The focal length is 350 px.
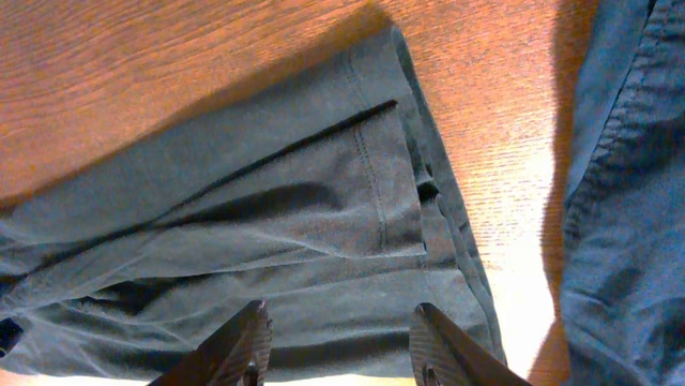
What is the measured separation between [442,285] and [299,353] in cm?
13.0

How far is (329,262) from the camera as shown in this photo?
225mm

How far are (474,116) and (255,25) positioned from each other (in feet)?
0.422

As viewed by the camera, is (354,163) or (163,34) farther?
(163,34)

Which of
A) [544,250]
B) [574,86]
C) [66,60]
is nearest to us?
[574,86]

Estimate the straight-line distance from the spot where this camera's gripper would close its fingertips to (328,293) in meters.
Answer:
0.149

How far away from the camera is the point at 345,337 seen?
0.253m

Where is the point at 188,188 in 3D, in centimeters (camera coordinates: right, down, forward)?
(-10.2, -0.3, 23.4)

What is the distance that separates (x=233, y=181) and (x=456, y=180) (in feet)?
0.439

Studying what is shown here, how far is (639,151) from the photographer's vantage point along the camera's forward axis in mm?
147

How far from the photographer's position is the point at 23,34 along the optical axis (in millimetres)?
240

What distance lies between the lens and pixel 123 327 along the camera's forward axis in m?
0.315

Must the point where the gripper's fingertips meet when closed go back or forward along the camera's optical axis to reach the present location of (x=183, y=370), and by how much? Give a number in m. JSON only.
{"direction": "back", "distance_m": 0.037}

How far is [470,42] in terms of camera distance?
165mm

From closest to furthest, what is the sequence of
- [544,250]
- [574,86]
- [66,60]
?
[574,86]
[544,250]
[66,60]

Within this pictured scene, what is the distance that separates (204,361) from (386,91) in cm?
14.7

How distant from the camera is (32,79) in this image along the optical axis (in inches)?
10.01

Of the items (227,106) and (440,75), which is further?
(227,106)

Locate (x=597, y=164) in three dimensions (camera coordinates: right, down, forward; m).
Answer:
(0.119, -0.013, 0.158)

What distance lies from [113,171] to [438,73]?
0.236 metres

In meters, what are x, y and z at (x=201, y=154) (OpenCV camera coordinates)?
(-0.087, -0.023, 0.220)

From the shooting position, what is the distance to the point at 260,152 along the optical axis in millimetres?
206

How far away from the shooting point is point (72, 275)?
291 mm

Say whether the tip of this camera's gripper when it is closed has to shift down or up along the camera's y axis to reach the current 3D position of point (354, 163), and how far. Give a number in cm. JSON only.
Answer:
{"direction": "up", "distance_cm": 5.0}

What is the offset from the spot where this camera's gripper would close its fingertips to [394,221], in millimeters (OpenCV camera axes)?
(31, -19, 98)

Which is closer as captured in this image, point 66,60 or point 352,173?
point 352,173

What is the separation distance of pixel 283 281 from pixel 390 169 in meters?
0.114
